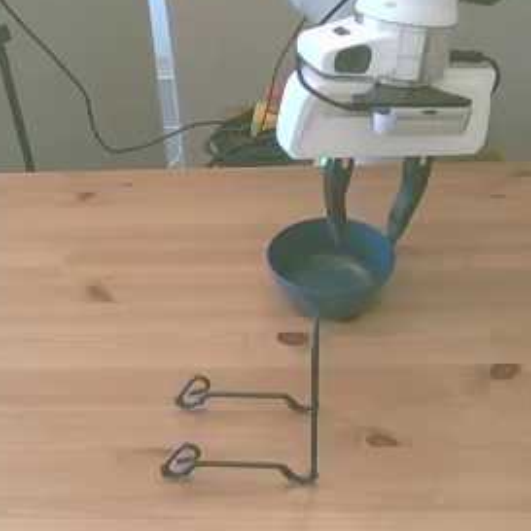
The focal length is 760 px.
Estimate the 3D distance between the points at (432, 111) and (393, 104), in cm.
4.2
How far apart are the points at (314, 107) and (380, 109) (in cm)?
6.7
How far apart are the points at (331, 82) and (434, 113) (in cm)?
11.5
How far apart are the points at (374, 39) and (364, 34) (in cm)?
1.4
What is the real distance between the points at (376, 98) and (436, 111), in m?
0.065
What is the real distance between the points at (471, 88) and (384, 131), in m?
0.090
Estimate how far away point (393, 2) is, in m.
0.610
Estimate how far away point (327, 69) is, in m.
0.616
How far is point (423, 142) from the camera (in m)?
0.696
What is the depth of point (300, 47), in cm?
65.0
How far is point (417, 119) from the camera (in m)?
0.683
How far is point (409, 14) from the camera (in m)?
0.609
